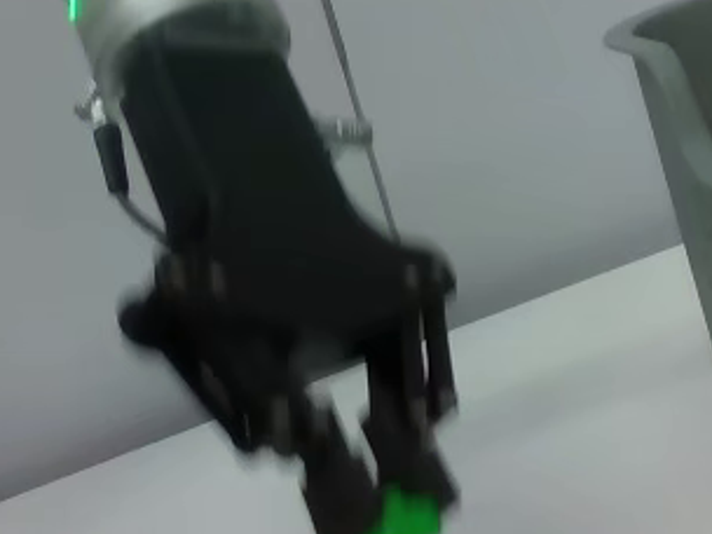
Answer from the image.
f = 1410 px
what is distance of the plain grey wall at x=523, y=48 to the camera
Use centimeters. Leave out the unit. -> 84.1
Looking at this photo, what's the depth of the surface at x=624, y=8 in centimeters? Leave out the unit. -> 84.7
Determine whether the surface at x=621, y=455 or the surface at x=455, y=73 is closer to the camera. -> surface at x=621, y=455
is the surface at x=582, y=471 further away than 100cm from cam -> no
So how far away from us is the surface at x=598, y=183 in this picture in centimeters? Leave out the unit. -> 87.2
